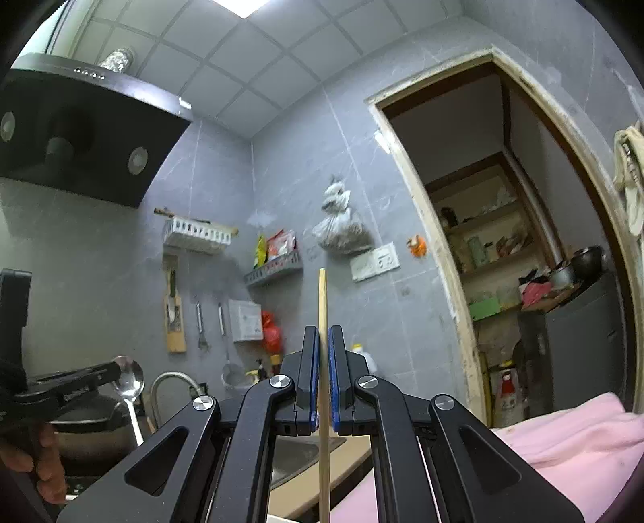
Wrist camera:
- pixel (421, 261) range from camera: 73.0 centimeters
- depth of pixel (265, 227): 118.3 centimeters
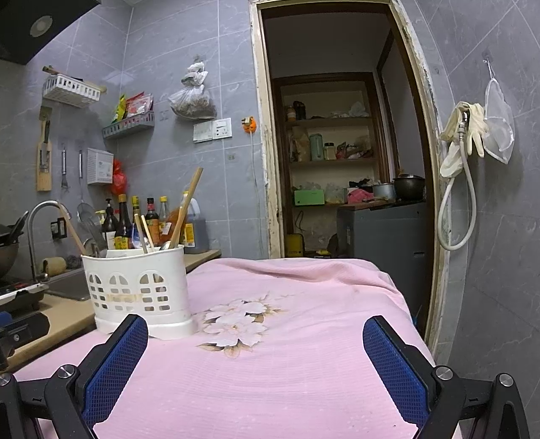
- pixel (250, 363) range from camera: 25.9 centimeters
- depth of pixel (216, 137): 102.0 centimeters
